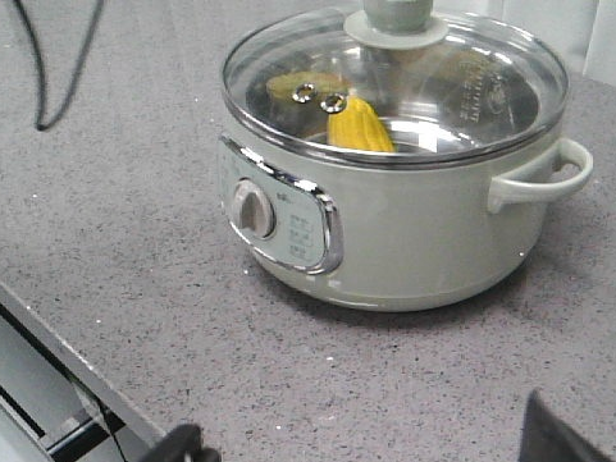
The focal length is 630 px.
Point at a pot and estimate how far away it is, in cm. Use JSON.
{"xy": [406, 214], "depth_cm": 37.6}
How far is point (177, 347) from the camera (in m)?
0.437
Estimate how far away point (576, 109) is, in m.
0.695
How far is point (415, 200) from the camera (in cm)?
37.1
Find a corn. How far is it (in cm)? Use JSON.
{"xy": [355, 128], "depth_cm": 46.9}
